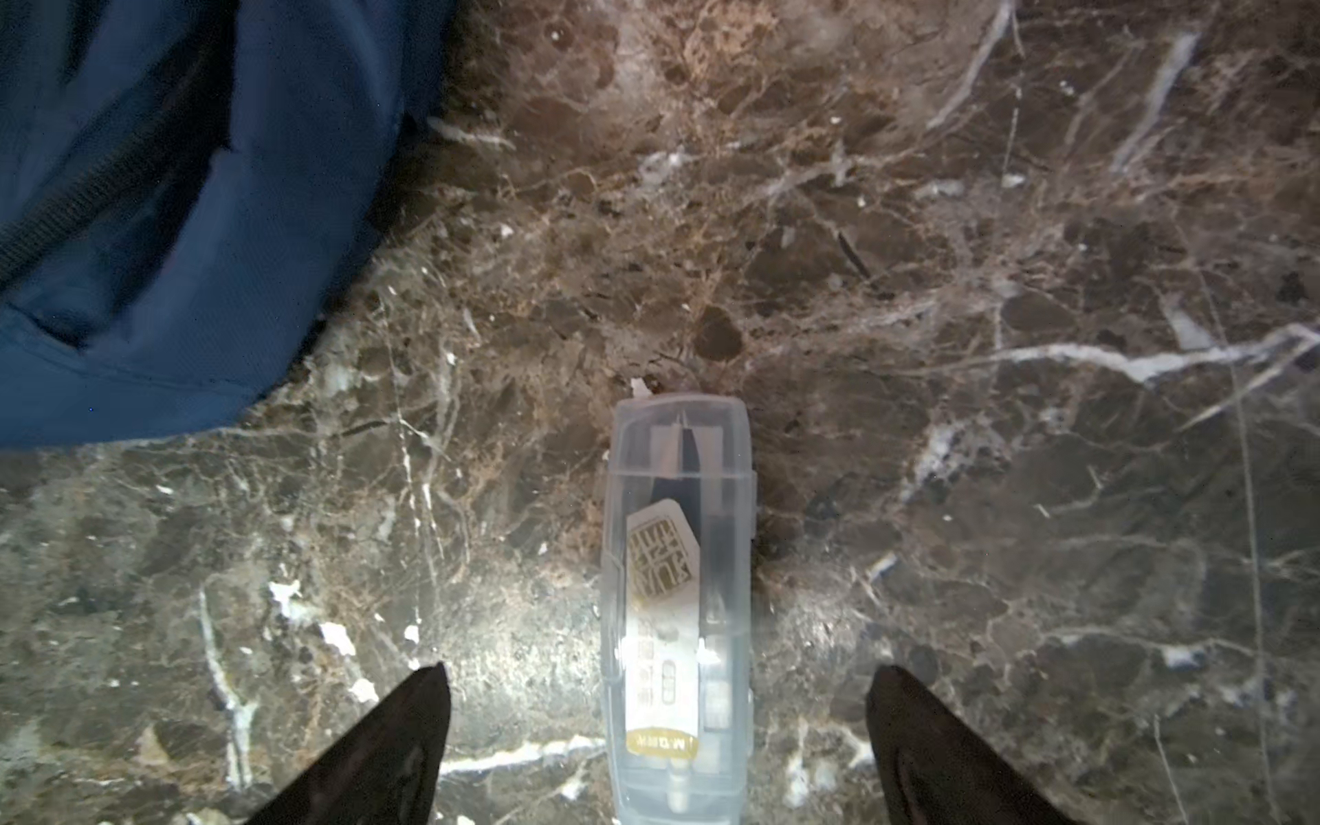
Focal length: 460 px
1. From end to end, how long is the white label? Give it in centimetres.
7.3
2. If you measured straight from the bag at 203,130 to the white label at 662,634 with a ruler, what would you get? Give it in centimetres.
17.1
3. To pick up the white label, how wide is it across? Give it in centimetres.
2.2
